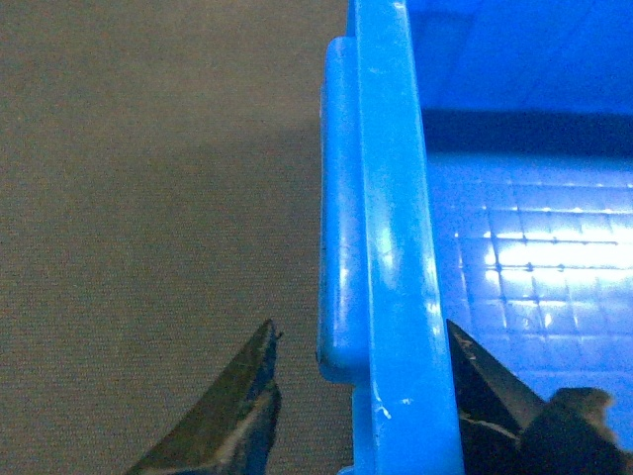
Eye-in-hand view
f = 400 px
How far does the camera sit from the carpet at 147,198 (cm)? 26.5cm.
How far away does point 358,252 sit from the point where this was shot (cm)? 8.3cm.
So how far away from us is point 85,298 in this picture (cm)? 23.4cm.
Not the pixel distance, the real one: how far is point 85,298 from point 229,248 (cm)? 8.8cm.
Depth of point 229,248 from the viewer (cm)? 25.1cm.
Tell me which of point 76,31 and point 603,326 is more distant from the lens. Point 76,31.
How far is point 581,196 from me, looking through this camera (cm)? 27.8cm.
